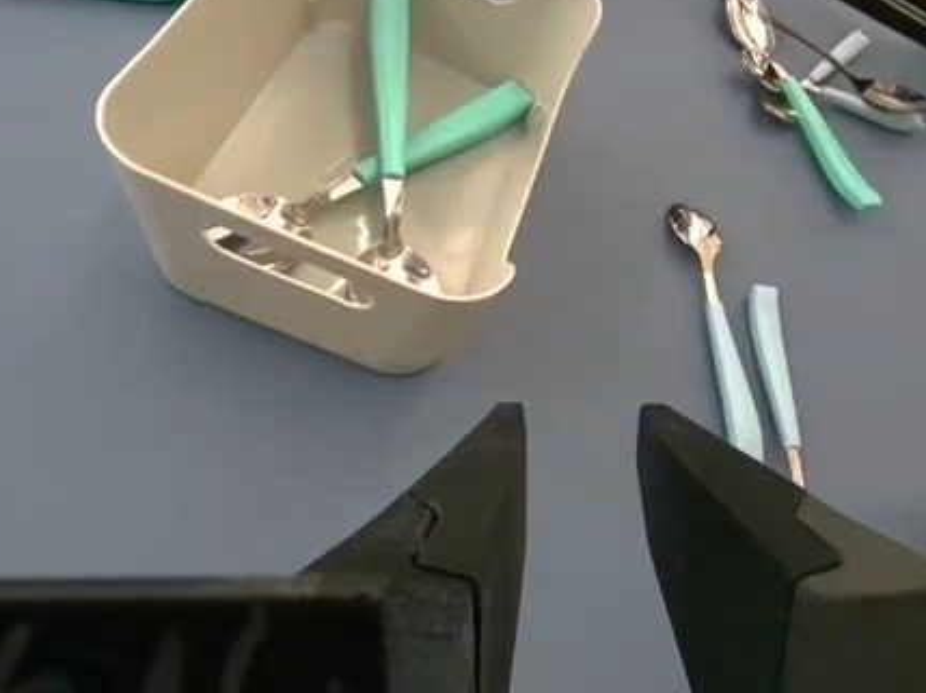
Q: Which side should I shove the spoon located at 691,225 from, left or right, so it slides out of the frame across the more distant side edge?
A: Right
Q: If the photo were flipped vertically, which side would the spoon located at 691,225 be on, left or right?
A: Right
